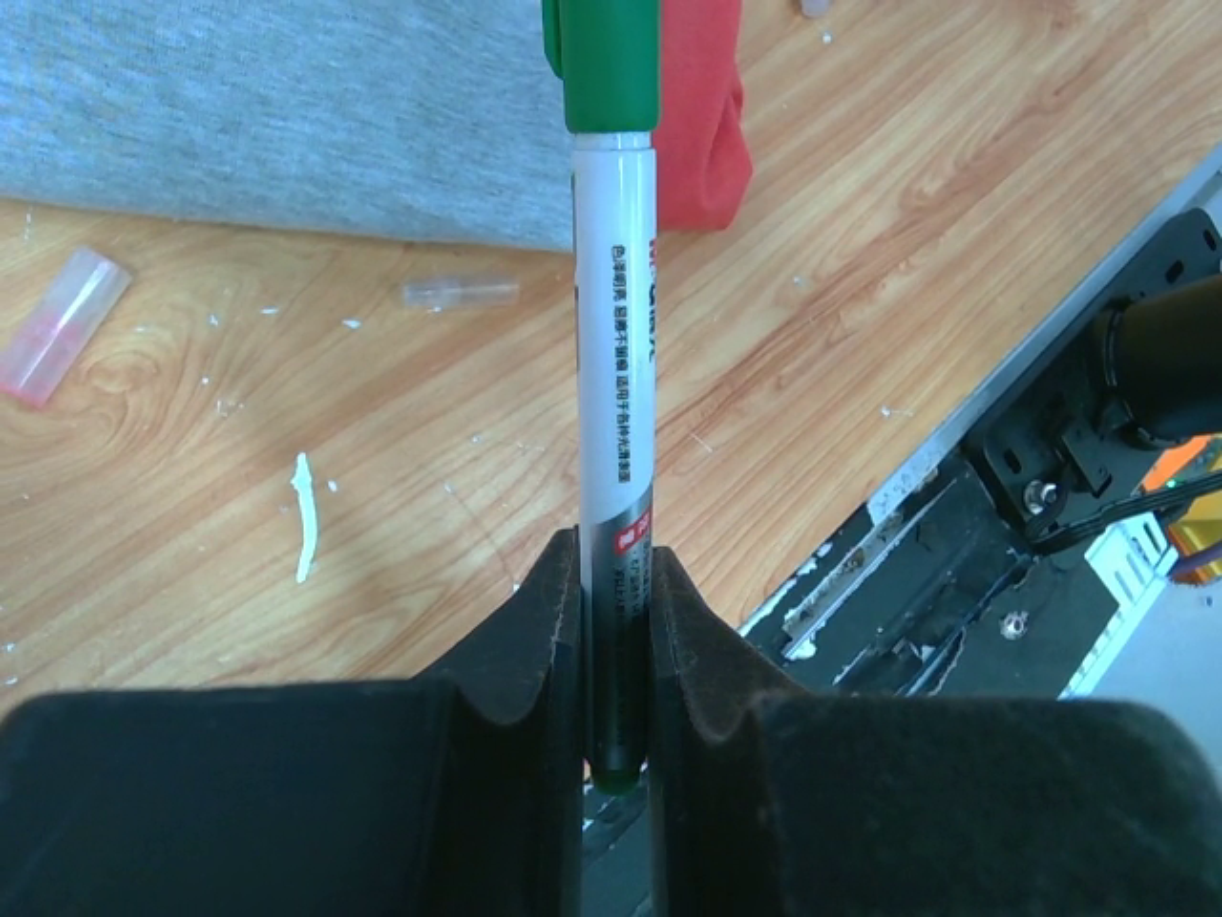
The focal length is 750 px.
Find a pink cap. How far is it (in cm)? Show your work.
Position in the image: (90, 281)
Edge pixels: (12, 394), (106, 260)
Size in pixels = √((106 − 12)² + (394 − 260)²) = 164 px
True size ≈ 3.7 cm
Distance = focal length × true size ÷ size in pixels = 750 × 3.7 ÷ 164 = 16.9 cm
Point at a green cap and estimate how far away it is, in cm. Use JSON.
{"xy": [600, 42], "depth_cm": 7.7}
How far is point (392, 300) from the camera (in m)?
0.213
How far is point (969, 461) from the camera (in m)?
0.293
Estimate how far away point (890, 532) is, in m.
0.275
